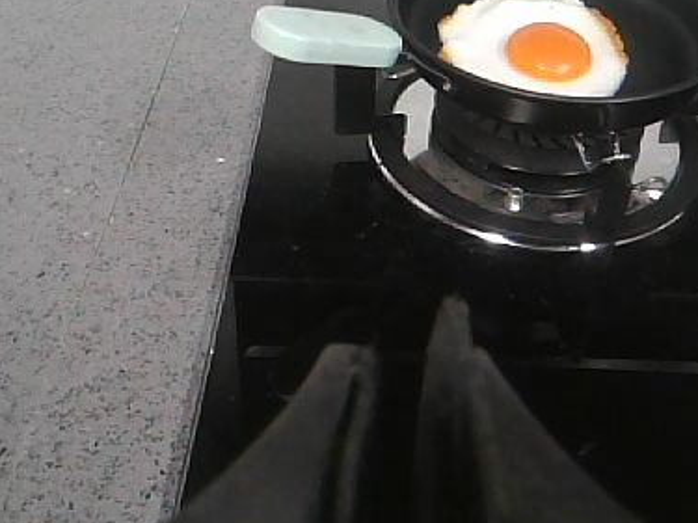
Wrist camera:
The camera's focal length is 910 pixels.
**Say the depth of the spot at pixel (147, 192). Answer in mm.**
About 453 millimetres.

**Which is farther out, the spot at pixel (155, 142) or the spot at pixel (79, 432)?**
The spot at pixel (155, 142).

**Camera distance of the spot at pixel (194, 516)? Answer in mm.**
About 81 millimetres.

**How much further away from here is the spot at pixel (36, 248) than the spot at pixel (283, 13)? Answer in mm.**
About 76 millimetres.

